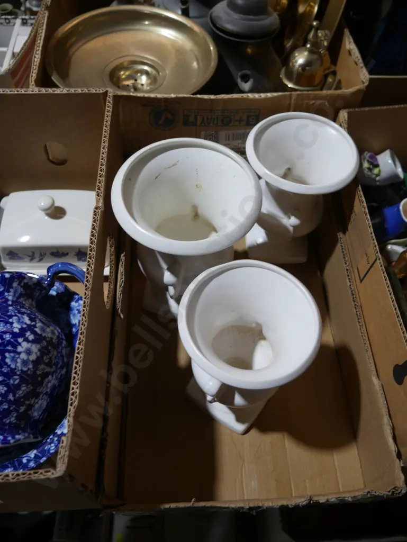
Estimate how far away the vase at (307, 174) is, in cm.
58.8
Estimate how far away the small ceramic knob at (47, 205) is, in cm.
57.8
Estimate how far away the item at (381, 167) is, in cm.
57.0
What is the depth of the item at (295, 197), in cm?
58.8
